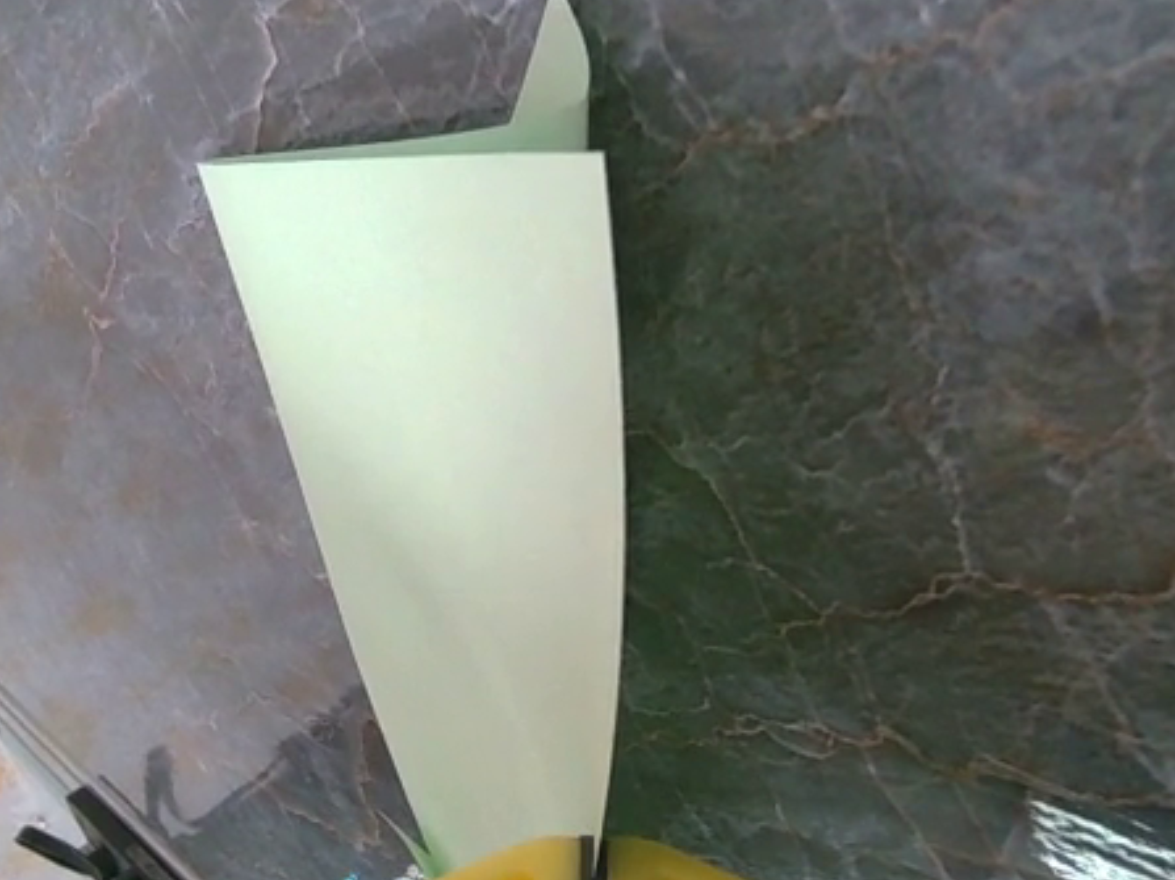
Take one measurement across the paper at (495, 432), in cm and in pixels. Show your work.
Actual size ≈ 8.6 cm
Endpoints: (403, 143), (607, 784)
Size in the image = √((607 − 403)² + (784 − 143)²) = 673 px
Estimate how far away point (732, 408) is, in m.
0.094
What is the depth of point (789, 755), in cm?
11.1
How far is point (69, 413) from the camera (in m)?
0.240
